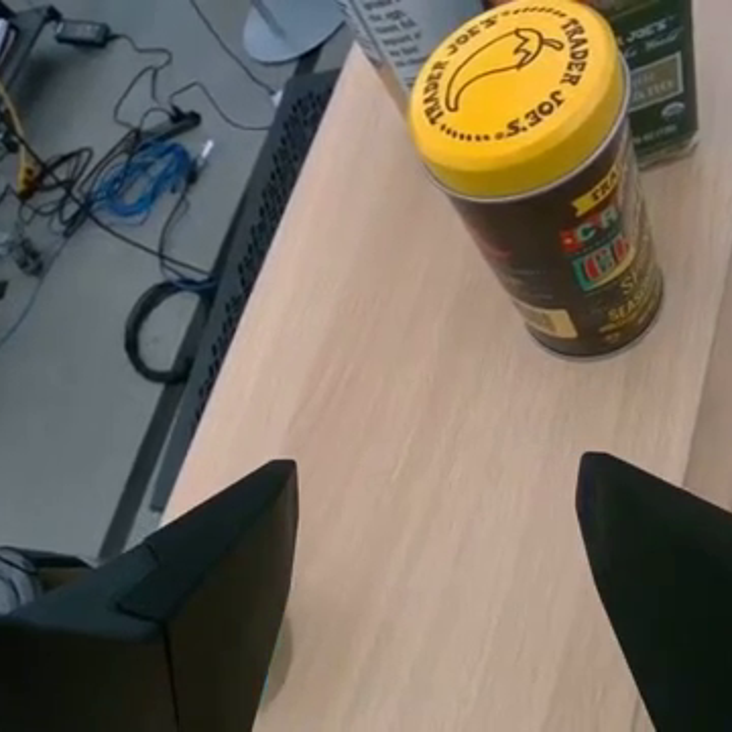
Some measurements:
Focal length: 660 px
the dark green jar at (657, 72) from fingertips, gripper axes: Right by 7.2 cm; up by 7.3 cm; forward by 12.3 cm.
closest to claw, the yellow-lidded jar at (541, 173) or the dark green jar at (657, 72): The yellow-lidded jar.
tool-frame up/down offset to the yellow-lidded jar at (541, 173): Up by 4.7 cm.
